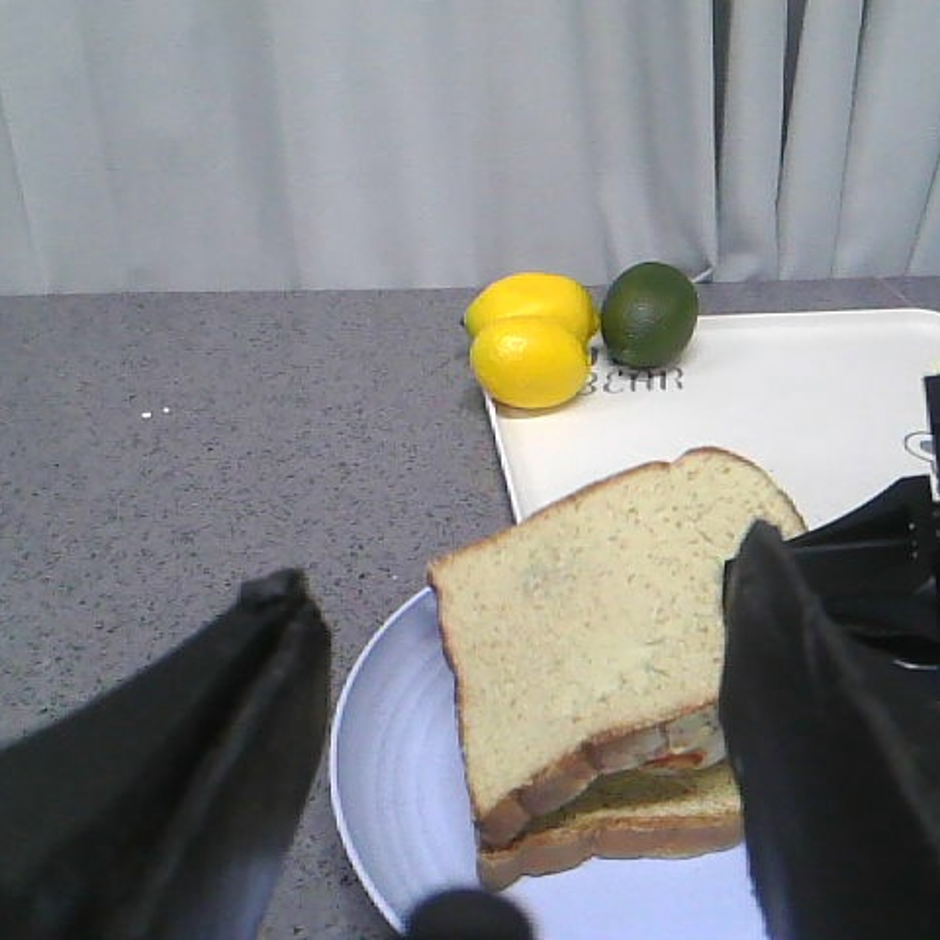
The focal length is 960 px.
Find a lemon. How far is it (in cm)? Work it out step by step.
Location: (529, 361)
Edge pixels: (470, 362), (588, 362)
Apparent size = 588 - 470 = 118 px
Physical size ~ 7.4 cm
Depth = focal length * physical size / apparent size = 960 * 7.4 / 118 = 60.2 cm
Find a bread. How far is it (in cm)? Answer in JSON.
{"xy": [580, 617], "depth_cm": 35.4}
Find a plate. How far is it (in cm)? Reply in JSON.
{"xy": [398, 784], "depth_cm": 36.3}
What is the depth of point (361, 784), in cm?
35.2
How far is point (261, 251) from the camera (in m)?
0.738
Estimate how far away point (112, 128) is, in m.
0.667
